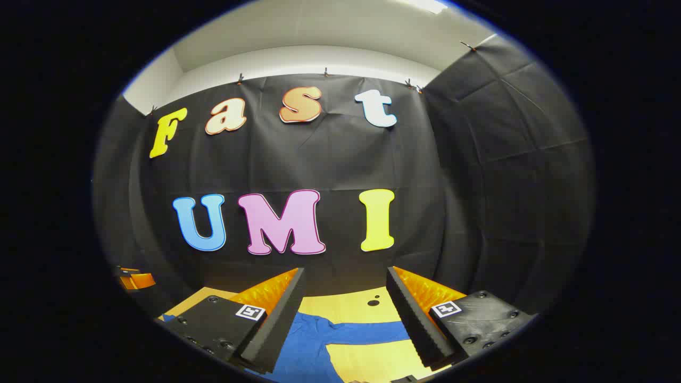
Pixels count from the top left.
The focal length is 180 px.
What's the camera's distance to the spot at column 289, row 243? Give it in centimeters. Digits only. 65.5
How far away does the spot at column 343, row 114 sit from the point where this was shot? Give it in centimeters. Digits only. 70.4
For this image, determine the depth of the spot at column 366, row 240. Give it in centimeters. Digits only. 69.9
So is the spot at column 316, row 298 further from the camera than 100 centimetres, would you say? No.
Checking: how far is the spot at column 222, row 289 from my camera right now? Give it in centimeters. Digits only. 62.5
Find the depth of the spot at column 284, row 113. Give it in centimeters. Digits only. 67.1
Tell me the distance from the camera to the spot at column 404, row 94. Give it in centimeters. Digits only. 76.5
